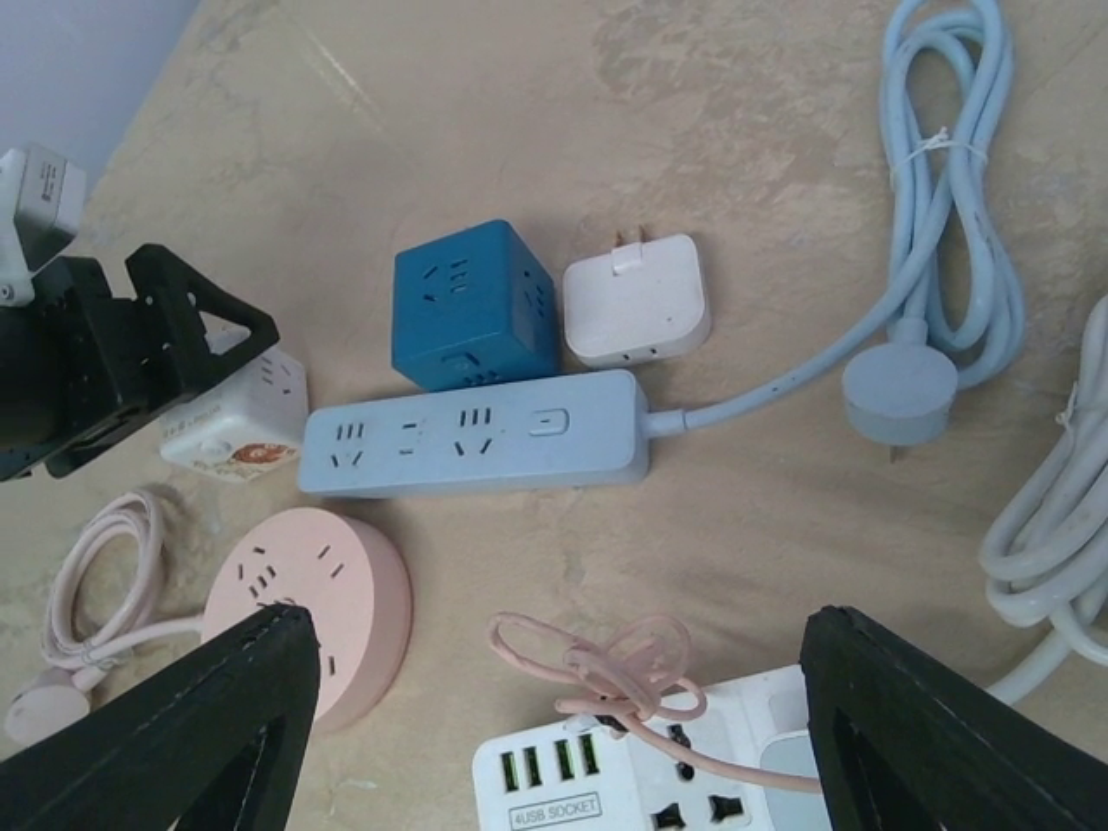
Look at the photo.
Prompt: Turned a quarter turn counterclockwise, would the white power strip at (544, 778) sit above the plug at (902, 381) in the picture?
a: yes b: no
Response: b

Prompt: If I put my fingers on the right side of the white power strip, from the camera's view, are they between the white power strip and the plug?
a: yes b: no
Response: a

